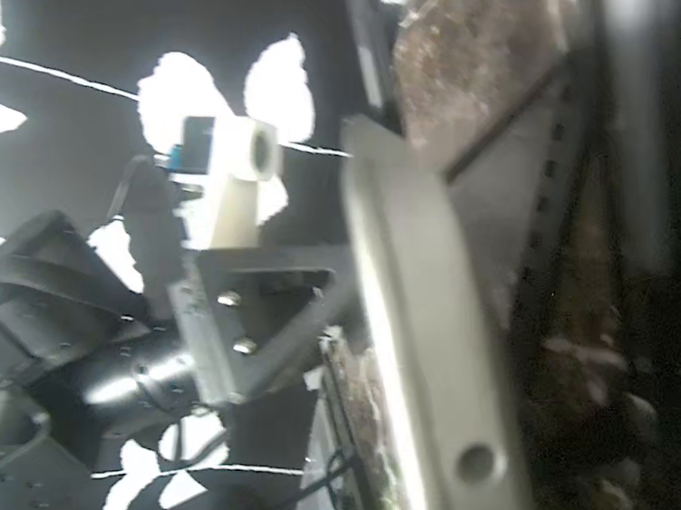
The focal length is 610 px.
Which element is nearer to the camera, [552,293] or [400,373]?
[400,373]

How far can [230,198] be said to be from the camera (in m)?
0.336

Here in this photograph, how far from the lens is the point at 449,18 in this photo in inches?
18.60

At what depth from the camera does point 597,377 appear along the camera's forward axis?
0.768 feet

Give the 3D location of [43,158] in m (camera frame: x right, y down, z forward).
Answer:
(-0.285, -0.090, 0.664)

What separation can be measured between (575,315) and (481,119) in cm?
17.1

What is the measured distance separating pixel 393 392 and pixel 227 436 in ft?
2.364

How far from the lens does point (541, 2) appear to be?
32.1 cm

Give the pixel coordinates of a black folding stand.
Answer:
(622, 23)

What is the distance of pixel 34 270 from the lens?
33.6 centimetres

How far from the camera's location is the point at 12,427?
0.350 meters

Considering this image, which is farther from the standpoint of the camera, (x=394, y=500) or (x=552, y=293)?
(x=394, y=500)

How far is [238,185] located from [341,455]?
0.974 ft

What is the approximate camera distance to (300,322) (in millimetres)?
275

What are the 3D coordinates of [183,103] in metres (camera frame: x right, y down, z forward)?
(-0.155, -0.147, 0.669)

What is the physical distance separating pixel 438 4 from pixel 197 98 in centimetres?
28.4

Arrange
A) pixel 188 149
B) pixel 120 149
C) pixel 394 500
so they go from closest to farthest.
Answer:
pixel 188 149 → pixel 394 500 → pixel 120 149

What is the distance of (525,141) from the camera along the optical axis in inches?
12.67
